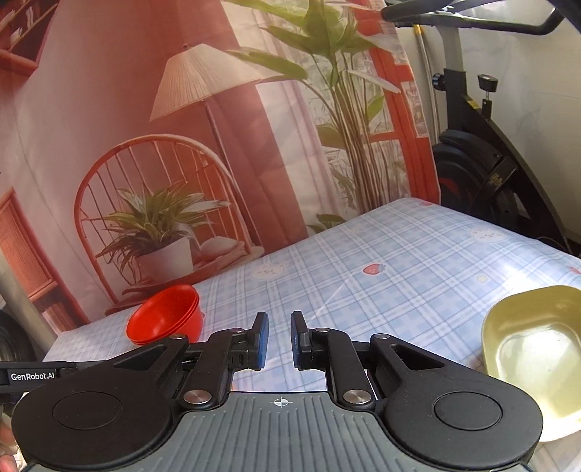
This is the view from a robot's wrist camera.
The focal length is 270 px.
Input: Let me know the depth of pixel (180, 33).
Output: Roughly 397 millimeters
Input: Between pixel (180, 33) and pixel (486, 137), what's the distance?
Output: Roughly 743 millimeters
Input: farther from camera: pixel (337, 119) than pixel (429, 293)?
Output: Yes
